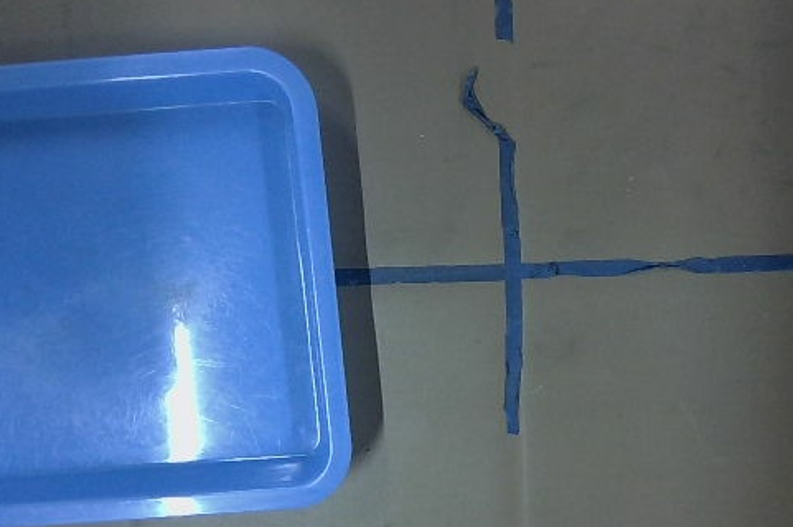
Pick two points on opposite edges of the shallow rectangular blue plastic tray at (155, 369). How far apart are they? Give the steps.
Physical size ~ 26.3 cm
Edge pixels: (127, 56), (160, 514)
Size in the image = sqrt((160 - 127)**2 + (514 - 56)**2) = 459 px
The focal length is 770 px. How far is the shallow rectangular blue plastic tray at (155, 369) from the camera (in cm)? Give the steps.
Distance = focal length * physical size / size in the image = 770 * 26.3 / 459 = 44.1 cm
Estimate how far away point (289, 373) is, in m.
0.475
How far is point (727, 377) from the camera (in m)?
0.476
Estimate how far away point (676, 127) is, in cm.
45.3
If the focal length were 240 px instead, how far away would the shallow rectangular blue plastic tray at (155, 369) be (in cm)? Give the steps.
Distance = focal length * physical size / size in the image = 240 * 26.3 / 459 = 13.8 cm
